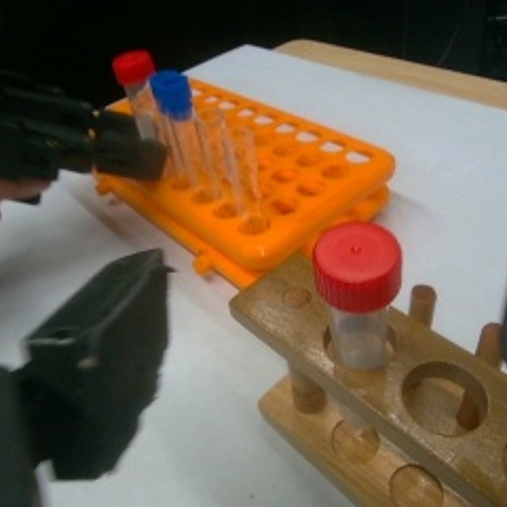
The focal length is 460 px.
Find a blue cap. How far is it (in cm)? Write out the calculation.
Location: (170, 83)
Opposite edges: (171, 70), (171, 117)
Apparent span = 117 − 70 = 47 px
Real span ≈ 2.4 cm
Depth = focal length × real span ÷ apparent span = 460 × 2.4 ÷ 47 = 23.5 cm
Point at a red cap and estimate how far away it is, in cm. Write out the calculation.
Location: (355, 248)
Opposite edges: (357, 222), (357, 311)
Apparent span = 311 − 222 = 89 px
Real span ≈ 2.1 cm
Depth = focal length × real span ÷ apparent span = 460 × 2.1 ÷ 89 = 10.9 cm
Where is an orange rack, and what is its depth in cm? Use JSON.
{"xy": [324, 172], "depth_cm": 28.8}
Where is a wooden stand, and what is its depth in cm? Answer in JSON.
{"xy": [461, 446], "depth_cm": 11.6}
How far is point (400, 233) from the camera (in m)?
0.31
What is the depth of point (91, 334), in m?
0.06
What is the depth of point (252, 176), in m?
0.23
